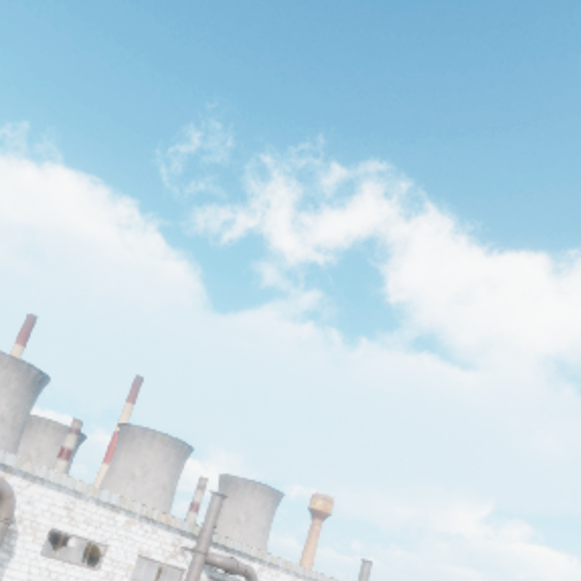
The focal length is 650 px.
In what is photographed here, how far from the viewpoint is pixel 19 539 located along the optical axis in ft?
70.5

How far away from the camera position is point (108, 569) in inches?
951

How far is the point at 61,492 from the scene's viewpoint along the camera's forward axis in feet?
75.4

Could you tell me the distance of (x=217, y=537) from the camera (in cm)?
2860

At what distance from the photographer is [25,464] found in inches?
857

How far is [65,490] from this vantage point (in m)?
23.1

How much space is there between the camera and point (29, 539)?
21770mm

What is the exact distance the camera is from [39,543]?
2205 centimetres
